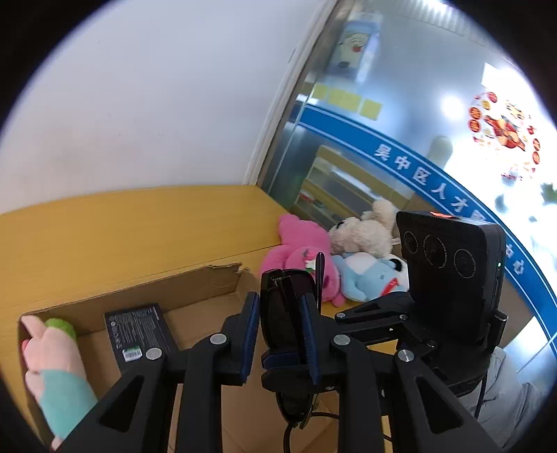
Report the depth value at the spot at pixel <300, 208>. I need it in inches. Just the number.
35.6
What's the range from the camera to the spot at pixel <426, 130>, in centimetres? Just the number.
48.7
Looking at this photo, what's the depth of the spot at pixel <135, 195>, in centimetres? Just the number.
55.0
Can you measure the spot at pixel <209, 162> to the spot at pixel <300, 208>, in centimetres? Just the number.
42.1
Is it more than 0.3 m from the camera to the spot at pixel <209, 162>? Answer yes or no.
yes
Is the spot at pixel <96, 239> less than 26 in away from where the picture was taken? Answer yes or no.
yes
